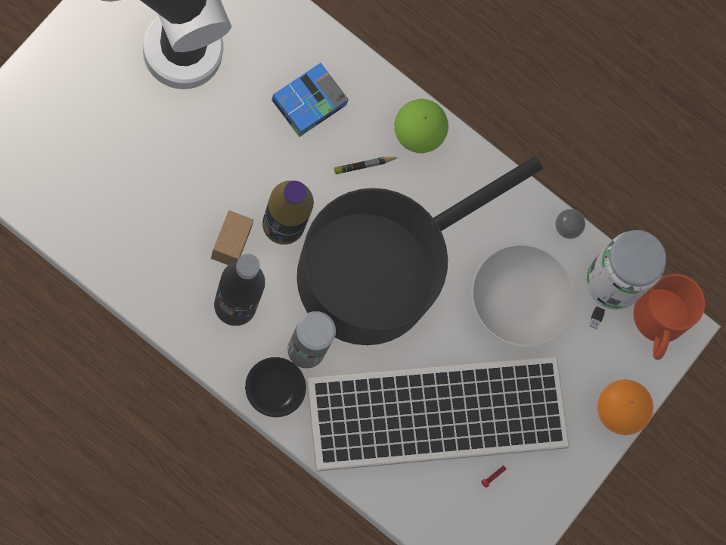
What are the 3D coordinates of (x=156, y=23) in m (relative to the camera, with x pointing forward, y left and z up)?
(3.045, 0.293, 0.355)

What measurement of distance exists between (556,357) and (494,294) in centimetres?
12.5

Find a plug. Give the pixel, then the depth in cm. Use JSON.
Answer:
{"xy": [597, 317], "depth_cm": 305.2}

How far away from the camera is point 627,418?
9.718 ft

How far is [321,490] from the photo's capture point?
386.5 cm

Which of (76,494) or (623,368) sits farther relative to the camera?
(76,494)

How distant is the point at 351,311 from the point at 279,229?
16.0cm

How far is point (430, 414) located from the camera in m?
2.978

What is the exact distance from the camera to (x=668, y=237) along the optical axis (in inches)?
160.16

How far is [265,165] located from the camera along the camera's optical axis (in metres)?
3.052

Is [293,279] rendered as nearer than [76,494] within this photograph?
Yes

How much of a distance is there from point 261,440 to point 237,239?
97.1cm

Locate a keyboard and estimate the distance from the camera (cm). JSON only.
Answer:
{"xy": [436, 413], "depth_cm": 298.0}

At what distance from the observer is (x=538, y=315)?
3.047 metres

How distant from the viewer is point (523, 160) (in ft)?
13.344

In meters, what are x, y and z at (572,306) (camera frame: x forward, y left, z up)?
(3.015, -0.296, -0.049)

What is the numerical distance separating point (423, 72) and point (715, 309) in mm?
714

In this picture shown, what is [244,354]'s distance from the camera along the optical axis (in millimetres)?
2982
